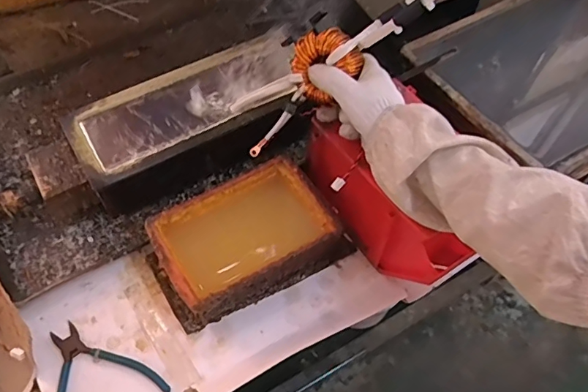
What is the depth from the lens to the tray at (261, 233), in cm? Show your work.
Edge pixels: (158, 284), (324, 201)
Physical size parallel to the image plane ≈ 22.4 cm
Size in pixels = √((324 - 158)² + (284 - 201)²) = 186 px
Focal length ≈ 480 px
Distance = focal length × physical size / size in pixels = 480 × 22.4 / 186 = 57.8 cm
